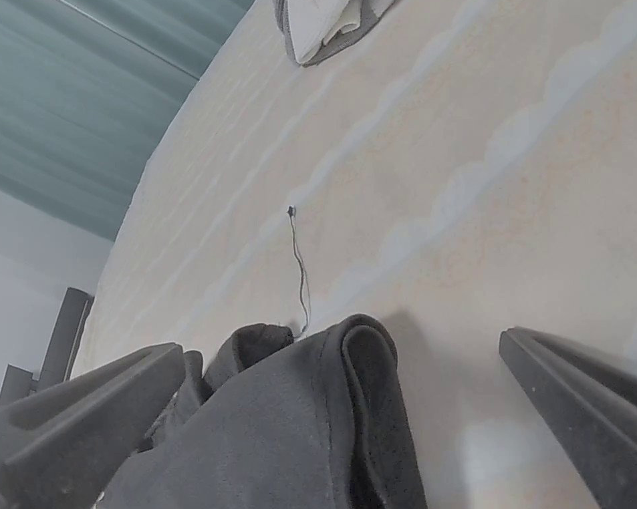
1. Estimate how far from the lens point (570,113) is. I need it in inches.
Point (570,113) sits about 3 in away.
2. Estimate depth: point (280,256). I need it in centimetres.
Approximately 20 cm.
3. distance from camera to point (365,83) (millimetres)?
Roughly 187 mm from the viewpoint.
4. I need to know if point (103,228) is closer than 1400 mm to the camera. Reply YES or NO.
NO
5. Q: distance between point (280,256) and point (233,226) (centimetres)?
9 cm or so.
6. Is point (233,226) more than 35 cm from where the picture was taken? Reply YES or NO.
NO
